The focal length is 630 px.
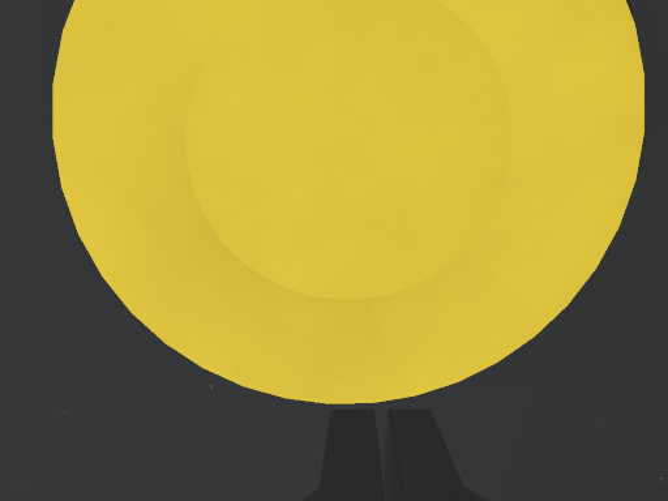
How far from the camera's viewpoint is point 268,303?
1.052 ft

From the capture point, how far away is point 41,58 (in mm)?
281

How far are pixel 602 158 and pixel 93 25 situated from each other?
0.233 metres

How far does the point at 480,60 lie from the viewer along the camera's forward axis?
0.282m

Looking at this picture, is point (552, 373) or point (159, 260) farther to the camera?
point (552, 373)

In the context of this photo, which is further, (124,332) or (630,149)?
(124,332)

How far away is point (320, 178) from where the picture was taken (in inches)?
11.81

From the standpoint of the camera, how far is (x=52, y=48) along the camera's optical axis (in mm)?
280

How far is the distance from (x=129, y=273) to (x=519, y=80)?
0.672 ft

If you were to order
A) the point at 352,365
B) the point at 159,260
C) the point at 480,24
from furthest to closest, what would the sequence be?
the point at 352,365
the point at 159,260
the point at 480,24

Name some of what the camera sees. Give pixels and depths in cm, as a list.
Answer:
- plate [347,178]: 30.0 cm

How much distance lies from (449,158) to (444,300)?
0.073 meters

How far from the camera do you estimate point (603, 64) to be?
0.274m

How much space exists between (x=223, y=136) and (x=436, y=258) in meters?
0.121

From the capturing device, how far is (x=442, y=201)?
30.6 cm

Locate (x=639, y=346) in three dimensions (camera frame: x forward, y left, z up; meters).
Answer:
(0.343, -0.168, -0.053)

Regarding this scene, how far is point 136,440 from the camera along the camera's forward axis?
0.359 metres

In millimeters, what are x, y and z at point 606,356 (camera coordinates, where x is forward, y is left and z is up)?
(345, -150, -59)
